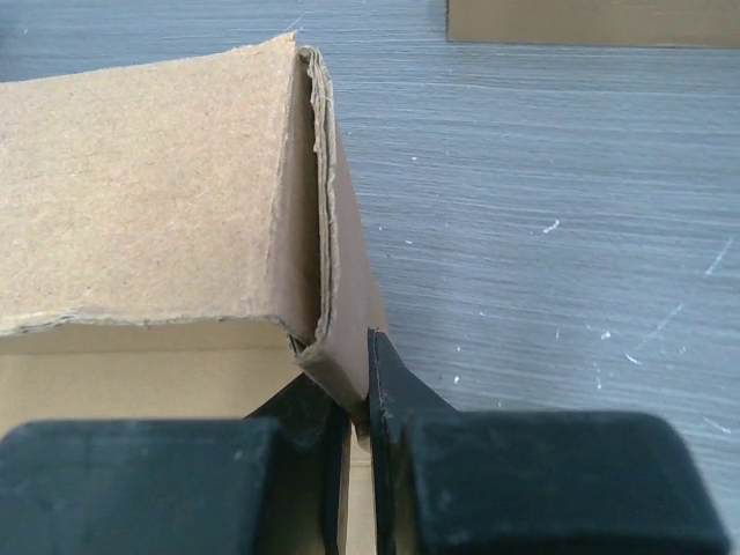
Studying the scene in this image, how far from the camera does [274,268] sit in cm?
6.2

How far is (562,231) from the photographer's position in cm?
27.7

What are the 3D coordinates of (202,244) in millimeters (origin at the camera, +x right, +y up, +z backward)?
(-23, 5, -64)

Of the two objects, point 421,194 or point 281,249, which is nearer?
point 281,249

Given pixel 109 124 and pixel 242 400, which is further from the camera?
pixel 242 400

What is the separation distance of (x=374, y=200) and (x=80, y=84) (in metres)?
0.23

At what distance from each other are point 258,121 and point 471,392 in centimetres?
21.2

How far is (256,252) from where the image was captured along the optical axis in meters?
0.06

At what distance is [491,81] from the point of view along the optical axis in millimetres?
327

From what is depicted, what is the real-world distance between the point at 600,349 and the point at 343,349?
0.704 ft

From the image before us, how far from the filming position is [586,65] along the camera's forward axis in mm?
318

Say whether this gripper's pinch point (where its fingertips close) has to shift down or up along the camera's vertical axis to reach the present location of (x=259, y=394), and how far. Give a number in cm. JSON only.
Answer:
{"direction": "down", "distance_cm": 4.2}

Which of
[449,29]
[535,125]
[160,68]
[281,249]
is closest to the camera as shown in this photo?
[281,249]

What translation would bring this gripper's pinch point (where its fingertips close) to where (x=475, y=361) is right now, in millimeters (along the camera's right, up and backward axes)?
(66, -27, -109)

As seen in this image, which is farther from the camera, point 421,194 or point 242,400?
point 421,194

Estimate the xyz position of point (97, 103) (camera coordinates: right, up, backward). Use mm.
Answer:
(-49, 33, -83)

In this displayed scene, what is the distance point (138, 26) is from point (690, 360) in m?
0.51

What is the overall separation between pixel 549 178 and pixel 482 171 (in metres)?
0.04

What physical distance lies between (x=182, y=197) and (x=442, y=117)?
0.29 meters

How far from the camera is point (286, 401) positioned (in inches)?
3.45

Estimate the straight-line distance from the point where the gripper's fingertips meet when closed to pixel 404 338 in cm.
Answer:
12.4

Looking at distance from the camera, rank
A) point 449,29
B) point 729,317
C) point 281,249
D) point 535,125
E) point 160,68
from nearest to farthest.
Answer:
point 281,249, point 160,68, point 729,317, point 535,125, point 449,29

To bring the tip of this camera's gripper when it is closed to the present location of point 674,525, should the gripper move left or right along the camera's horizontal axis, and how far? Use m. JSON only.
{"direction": "right", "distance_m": 0.023}

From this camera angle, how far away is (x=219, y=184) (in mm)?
69

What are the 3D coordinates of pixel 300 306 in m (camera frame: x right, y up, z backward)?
(-0.010, -0.004, -0.069)

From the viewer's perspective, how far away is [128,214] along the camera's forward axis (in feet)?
0.23

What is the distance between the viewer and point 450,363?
0.26 m
